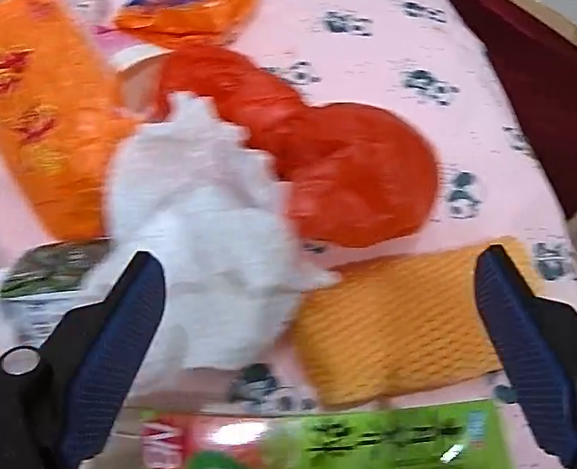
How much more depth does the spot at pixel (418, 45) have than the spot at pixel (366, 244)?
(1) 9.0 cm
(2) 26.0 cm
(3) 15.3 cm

3

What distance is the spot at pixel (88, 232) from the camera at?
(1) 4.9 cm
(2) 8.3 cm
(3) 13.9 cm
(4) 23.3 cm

4

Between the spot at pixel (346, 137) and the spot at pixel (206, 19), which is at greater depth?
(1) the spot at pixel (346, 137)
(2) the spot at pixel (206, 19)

2

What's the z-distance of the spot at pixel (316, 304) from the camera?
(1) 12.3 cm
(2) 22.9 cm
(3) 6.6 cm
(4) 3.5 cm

2

